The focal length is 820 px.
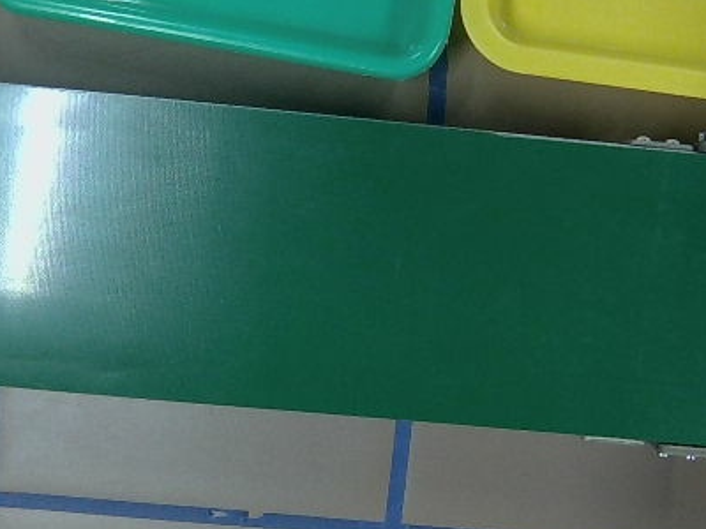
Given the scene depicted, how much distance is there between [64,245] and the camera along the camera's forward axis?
42.3 centimetres

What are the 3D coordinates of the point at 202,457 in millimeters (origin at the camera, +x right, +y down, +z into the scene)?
(-91, 117, 501)

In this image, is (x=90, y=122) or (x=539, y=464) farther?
(x=539, y=464)

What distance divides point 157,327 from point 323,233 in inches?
3.81

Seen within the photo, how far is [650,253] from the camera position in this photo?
1.325 feet

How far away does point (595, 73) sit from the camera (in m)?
0.434

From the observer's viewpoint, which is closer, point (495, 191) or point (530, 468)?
point (495, 191)

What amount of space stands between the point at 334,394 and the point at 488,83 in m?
0.196

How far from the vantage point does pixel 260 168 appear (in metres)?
0.412

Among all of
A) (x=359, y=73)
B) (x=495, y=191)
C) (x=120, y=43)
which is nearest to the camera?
(x=495, y=191)

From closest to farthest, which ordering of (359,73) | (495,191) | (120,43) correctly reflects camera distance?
(495,191) < (359,73) < (120,43)

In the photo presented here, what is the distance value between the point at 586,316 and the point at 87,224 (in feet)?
0.835

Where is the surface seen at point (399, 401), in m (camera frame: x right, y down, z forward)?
(0.024, 0.070, 0.418)

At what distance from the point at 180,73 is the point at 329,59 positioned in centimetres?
9.1

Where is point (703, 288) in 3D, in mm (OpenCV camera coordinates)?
(178, 12, 404)

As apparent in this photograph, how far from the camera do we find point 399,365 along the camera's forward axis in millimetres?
417

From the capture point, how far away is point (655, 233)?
1.321ft

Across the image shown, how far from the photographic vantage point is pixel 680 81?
1.418 ft

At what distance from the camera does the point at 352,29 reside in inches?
18.32

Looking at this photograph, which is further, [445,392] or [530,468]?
[530,468]

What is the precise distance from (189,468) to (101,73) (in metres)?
0.236

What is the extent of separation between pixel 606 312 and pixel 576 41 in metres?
0.159

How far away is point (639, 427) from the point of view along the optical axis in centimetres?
41.2
